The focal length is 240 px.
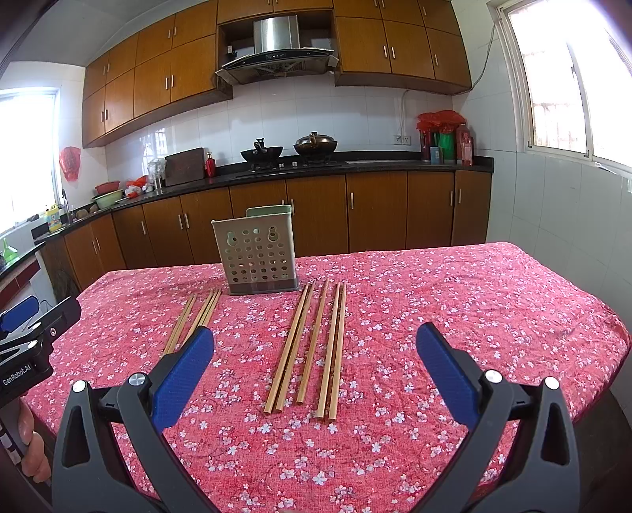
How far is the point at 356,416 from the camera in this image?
203 mm

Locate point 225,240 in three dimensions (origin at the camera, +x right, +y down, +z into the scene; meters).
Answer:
(-0.150, -0.027, 0.390)

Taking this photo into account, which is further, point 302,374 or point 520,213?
point 520,213

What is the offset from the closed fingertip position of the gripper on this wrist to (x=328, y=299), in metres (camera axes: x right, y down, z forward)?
(0.021, 0.036, 0.277)

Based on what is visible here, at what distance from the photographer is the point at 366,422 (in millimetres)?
195

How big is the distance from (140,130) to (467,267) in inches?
111.68

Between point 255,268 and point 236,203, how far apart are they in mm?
1259

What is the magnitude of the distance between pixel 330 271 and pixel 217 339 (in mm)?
263

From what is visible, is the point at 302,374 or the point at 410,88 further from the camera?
the point at 410,88

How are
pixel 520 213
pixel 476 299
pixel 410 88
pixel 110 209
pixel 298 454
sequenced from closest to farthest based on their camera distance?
pixel 298 454 → pixel 476 299 → pixel 520 213 → pixel 110 209 → pixel 410 88

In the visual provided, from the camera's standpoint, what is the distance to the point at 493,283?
0.390m

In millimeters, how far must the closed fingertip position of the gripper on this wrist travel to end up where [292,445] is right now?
150

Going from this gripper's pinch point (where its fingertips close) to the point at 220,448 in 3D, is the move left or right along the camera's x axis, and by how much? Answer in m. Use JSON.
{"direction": "left", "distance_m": 0.093}

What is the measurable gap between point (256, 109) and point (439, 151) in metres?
1.589

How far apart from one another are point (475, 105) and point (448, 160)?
1.954 feet

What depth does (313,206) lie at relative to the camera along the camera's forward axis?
157.0 cm

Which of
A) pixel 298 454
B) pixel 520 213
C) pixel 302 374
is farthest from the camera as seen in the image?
pixel 520 213

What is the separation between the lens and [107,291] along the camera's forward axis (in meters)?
0.456

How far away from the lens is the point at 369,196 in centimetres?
154.8

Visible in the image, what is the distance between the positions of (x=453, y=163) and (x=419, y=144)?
45.1cm

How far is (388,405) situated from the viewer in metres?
0.208

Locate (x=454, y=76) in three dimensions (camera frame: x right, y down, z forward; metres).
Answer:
(1.146, -1.479, 1.342)

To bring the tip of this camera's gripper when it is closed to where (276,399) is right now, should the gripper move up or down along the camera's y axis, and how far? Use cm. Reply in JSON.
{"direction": "down", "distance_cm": 11.8}

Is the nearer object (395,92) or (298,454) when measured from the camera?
(298,454)

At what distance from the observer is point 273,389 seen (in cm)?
23.7

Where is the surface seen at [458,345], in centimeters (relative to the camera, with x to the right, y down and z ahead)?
(18.6, 11.7, 26.3)

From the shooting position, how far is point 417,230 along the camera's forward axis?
1.648 m
